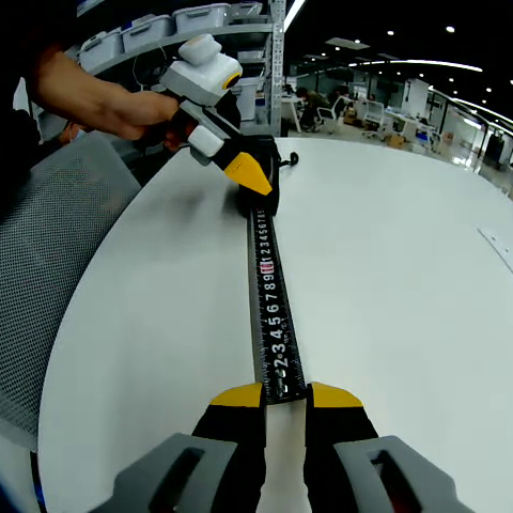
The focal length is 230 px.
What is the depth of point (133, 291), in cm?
16.7
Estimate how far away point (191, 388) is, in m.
0.120
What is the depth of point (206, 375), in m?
0.127
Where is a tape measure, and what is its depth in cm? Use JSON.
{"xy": [276, 350], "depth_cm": 12.5}
